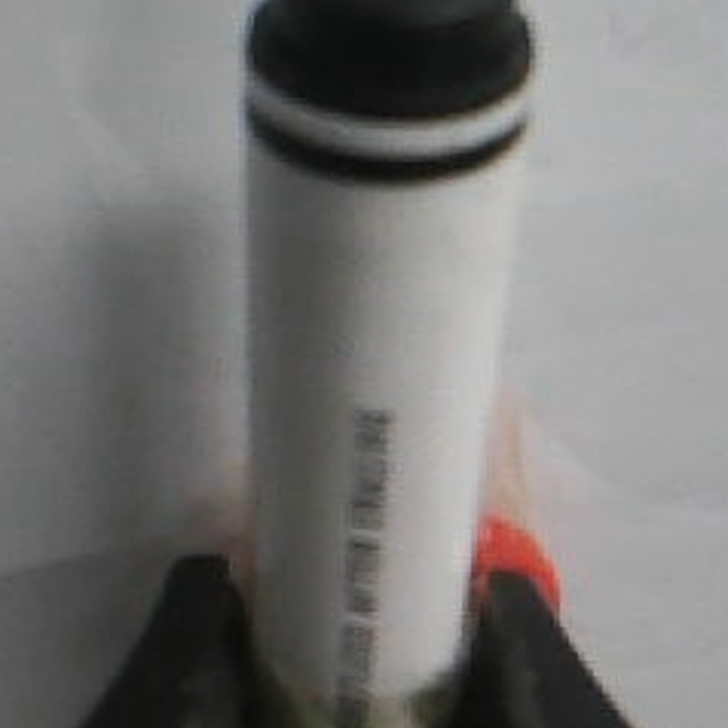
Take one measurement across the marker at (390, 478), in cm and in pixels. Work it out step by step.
Real size ≈ 1.4 cm
Endpoints: (254, 471), (480, 483)
Apparent size = √((480 − 254)² + (483 − 471)²) = 226 px
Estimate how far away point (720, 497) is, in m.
0.15
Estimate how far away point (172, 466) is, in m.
0.13
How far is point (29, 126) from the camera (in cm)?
11.4
